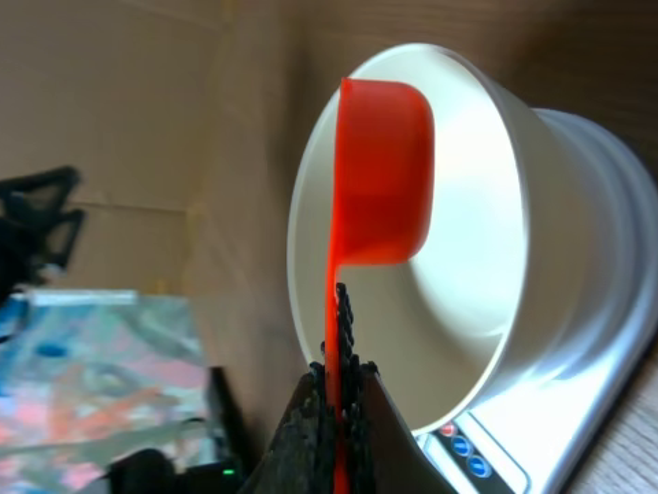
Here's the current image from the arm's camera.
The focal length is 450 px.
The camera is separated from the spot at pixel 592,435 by 0.21 meters.
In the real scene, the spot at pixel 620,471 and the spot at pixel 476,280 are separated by 0.10 meters, point to point.
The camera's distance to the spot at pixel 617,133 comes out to 0.21 meters.
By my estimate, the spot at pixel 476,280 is 0.23 meters from the camera.
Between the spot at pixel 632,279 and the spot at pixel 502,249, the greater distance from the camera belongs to the spot at pixel 502,249.
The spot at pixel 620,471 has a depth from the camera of 0.20 meters.
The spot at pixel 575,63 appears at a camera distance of 0.23 meters.
